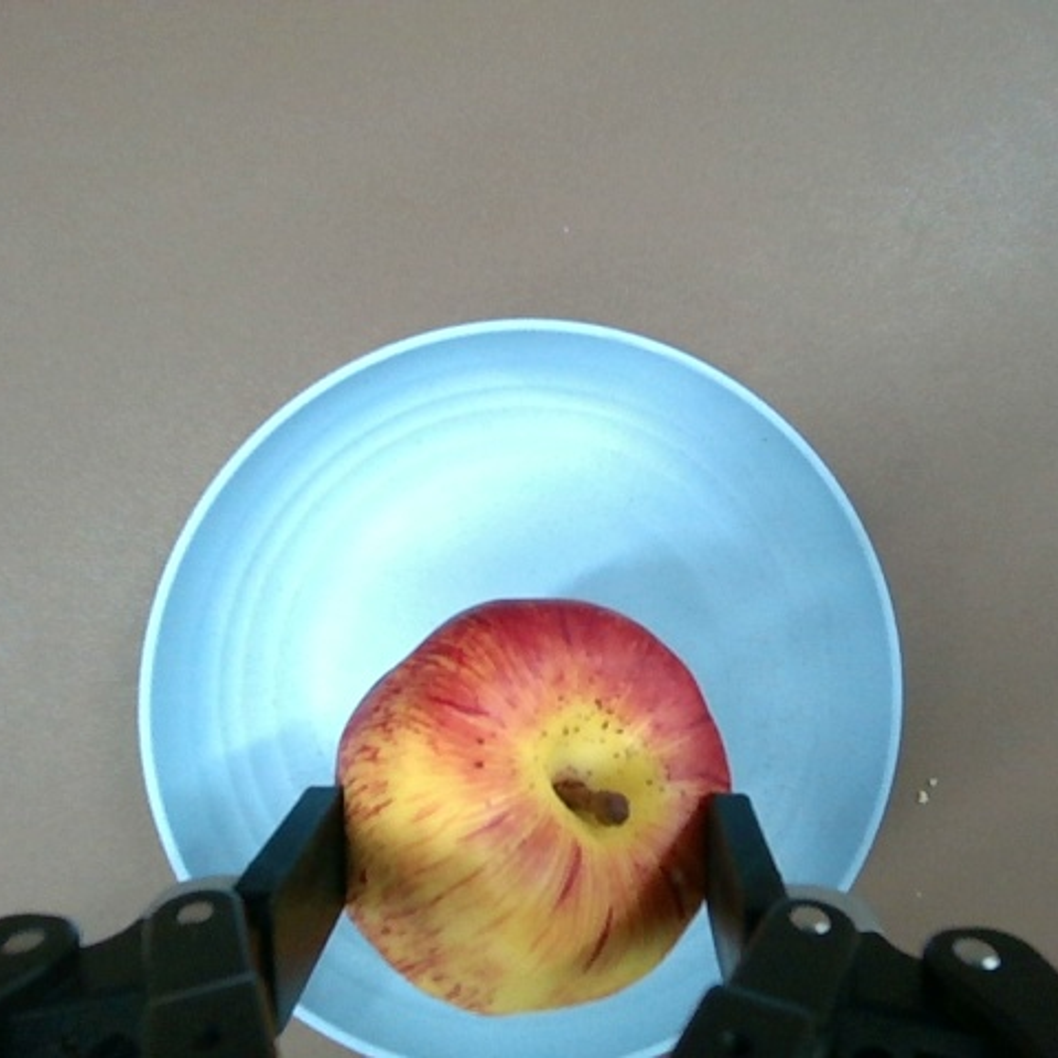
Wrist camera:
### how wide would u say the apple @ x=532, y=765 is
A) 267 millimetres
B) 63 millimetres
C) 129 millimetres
B

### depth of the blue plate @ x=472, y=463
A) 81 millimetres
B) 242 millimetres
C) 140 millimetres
B

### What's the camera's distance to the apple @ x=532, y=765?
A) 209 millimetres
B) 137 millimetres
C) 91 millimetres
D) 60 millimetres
B

